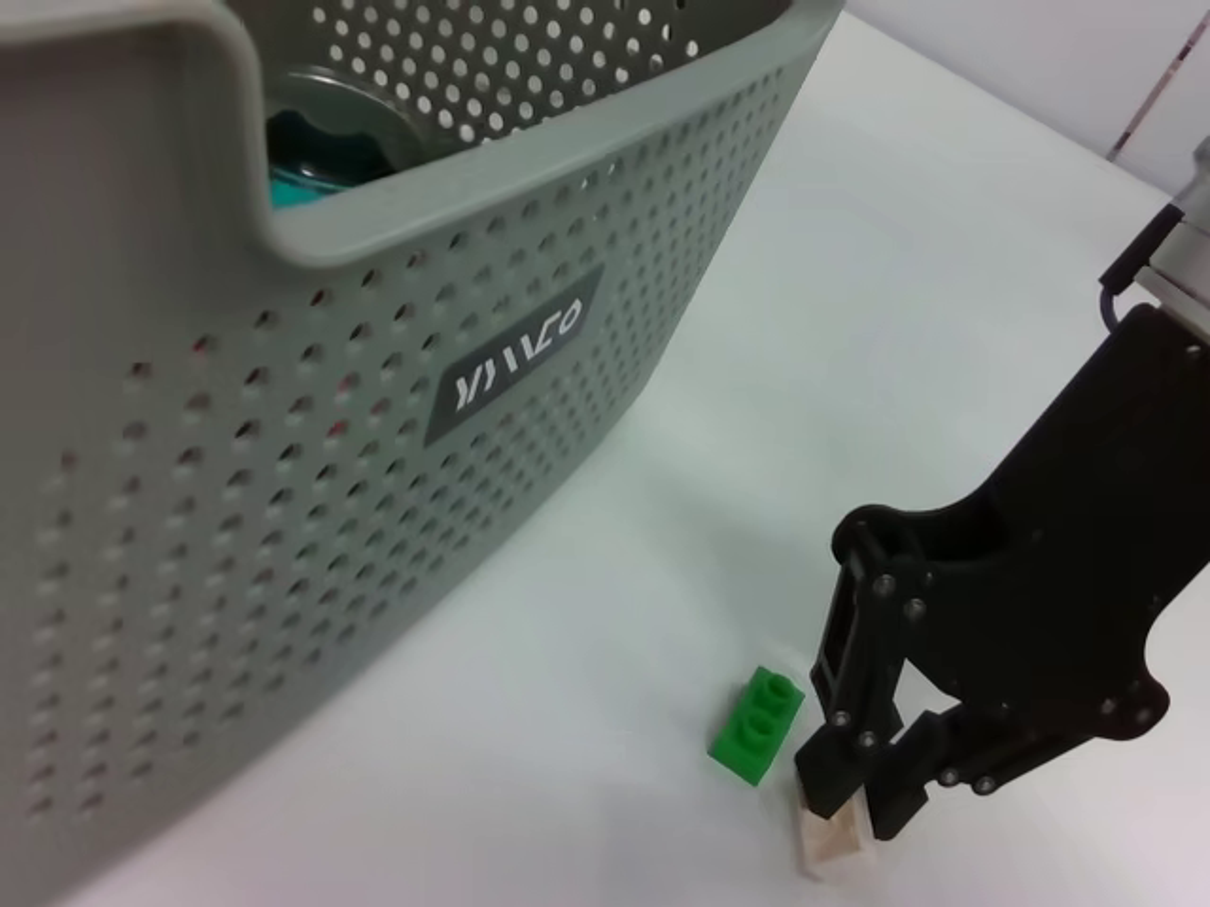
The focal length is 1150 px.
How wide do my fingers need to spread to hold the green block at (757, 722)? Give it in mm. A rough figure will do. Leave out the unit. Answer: 16
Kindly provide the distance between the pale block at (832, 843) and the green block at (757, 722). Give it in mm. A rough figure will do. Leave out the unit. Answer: 35
